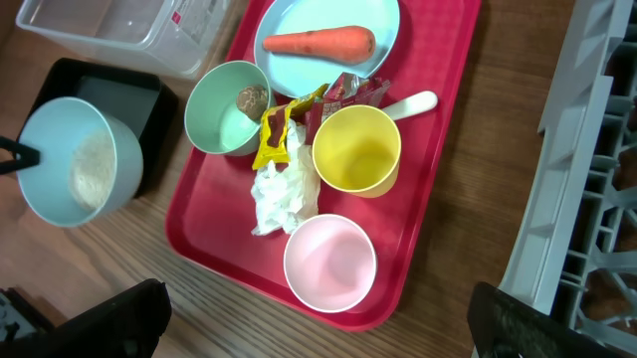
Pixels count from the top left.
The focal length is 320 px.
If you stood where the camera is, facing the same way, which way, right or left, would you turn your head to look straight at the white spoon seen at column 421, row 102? right
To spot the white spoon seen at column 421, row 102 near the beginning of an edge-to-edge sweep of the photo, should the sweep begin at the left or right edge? right
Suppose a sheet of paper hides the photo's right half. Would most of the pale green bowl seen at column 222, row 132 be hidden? no
